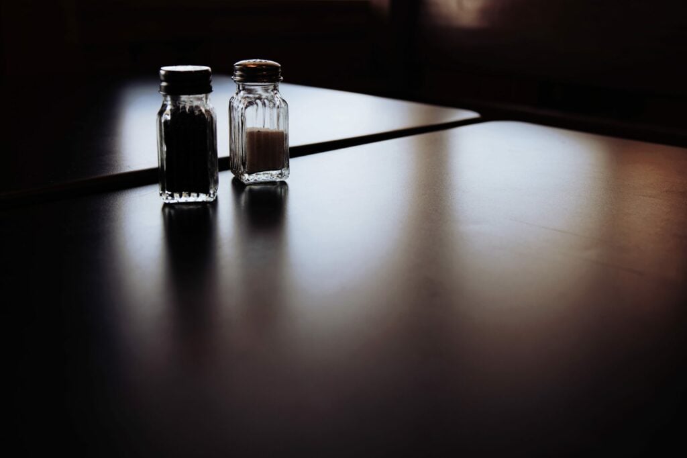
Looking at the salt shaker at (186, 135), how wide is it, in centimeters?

~4.3cm.

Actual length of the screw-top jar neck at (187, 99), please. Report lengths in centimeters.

~3.4cm.

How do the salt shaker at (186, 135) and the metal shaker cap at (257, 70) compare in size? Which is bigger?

The salt shaker.

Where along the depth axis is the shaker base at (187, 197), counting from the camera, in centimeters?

~83.6cm.

